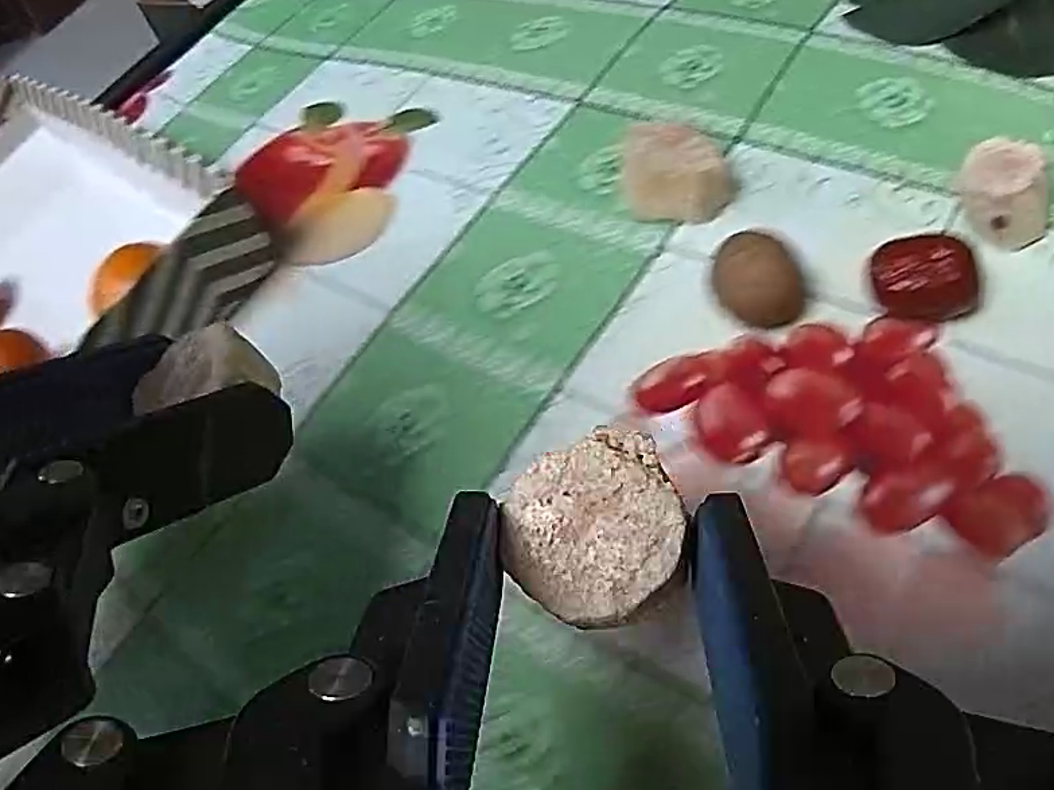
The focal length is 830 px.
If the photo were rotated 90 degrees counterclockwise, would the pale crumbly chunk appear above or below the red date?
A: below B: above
A
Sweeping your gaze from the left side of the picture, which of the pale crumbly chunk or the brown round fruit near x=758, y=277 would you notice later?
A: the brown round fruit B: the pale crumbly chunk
A
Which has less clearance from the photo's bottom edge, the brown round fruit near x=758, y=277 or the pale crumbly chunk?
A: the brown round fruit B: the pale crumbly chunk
B
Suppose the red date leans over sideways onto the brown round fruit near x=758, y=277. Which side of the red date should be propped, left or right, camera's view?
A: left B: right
A
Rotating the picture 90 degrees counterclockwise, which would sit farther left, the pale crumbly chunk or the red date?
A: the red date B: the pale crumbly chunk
A
